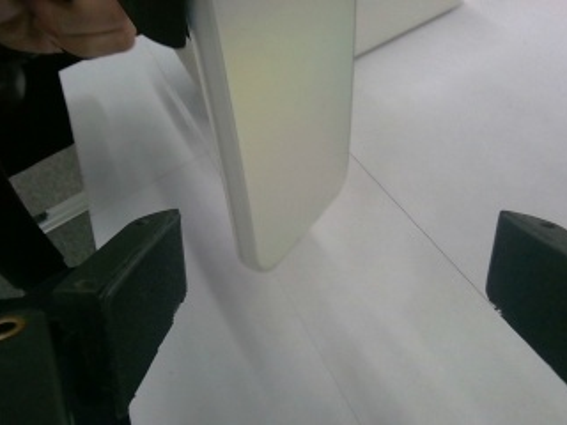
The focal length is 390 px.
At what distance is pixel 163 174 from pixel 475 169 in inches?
9.58

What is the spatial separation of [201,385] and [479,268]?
6.76 inches

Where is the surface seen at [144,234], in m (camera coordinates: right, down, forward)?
(-0.029, 0.005, 0.082)

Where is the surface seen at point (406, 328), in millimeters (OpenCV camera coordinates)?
(67, 63, 207)

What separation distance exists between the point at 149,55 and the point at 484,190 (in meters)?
0.392

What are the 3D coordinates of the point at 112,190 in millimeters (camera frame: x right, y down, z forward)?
(-146, -19, 336)

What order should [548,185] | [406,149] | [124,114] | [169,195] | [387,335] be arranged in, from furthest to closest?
[124,114]
[169,195]
[406,149]
[548,185]
[387,335]

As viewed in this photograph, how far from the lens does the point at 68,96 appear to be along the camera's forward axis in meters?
0.443

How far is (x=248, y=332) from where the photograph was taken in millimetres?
230

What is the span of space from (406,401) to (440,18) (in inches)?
13.35

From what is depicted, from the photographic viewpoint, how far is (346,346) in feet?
0.690

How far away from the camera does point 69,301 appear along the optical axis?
0.199 ft

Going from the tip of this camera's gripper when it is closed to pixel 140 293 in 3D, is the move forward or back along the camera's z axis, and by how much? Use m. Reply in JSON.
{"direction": "back", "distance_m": 0.039}

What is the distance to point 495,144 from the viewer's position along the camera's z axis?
10.32 inches

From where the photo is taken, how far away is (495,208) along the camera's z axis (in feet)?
0.767

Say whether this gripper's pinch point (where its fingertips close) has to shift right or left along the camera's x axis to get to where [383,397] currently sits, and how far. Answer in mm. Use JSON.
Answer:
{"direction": "right", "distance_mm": 37}

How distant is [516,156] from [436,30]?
0.541 feet

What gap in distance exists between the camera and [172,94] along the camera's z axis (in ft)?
1.308

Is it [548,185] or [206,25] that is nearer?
[206,25]

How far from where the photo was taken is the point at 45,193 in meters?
1.436

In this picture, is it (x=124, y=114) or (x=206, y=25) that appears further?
(x=124, y=114)

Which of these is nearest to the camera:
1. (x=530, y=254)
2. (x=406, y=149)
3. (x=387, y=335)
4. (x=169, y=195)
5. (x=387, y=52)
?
(x=530, y=254)

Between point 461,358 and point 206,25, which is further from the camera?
point 461,358

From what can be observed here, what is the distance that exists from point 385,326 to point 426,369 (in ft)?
0.097

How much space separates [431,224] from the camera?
0.239m

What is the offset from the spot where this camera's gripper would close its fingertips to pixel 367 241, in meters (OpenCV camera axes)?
(0.040, 0.012, 0.132)

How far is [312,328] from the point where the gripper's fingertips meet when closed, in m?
0.125
